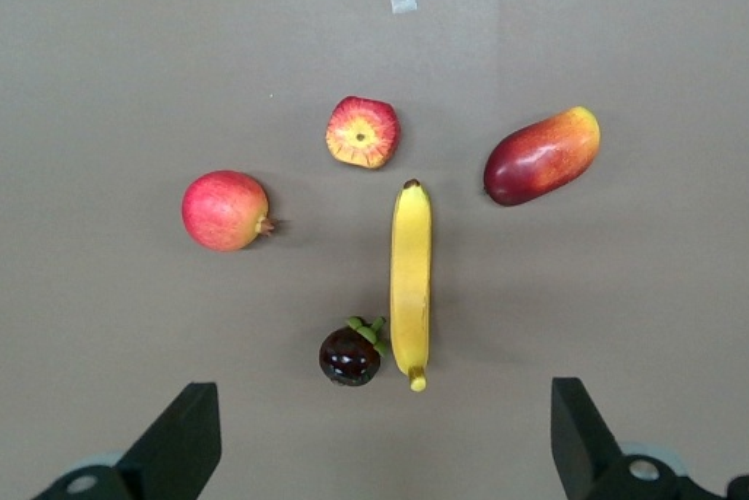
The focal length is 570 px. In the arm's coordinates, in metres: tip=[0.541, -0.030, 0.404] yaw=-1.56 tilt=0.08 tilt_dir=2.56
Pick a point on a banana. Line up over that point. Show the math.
Banana: at (413, 280)
Spot straight below the gripper: (431, 180)
Error right in the image ≈ -0.018 m
Error up in the image ≈ -0.093 m
Image right, in the arm's axes = (cos(yaw), sin(yaw)) = (cos(-1.56), sin(-1.56)) = (0.011, -1.000)
Image up, in the arm's axes = (-sin(yaw), cos(yaw)) = (1.000, 0.011)
Move = error right * image right + error up * image up = -0.018 * (0.011, -1.000) + (-0.093) * (1.000, 0.011) = (-0.093, 0.017) m
Goal = tip + move = (0.541, -0.030) + (-0.093, 0.017) = (0.448, -0.013) m
Length of the move = sqrt((-0.093)^2 + 0.017^2) = 0.095 m
Lined up to begin with (within 0.02 m)? 0.095 >= 0.02, so no
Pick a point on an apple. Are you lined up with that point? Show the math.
Apple: at (362, 133)
Spot straight below the gripper: (431, 180)
Error right in the image ≈ -0.059 m
Error up in the image ≈ 0.052 m
Image right, in the arm's axes = (cos(yaw), sin(yaw)) = (cos(-1.56), sin(-1.56)) = (0.011, -1.000)
Image up, in the arm's axes = (-sin(yaw), cos(yaw)) = (1.000, 0.011)
Move = error right * image right + error up * image up = -0.059 * (0.011, -1.000) + 0.052 * (1.000, 0.011) = (0.051, 0.060) m
Goal = tip + move = (0.541, -0.030) + (0.051, 0.060) = (0.592, 0.030) m
Length of the move = sqrt(0.051^2 + 0.060^2) = 0.079 m
Lined up (within 0.02 m)? 0.079 >= 0.02, so no
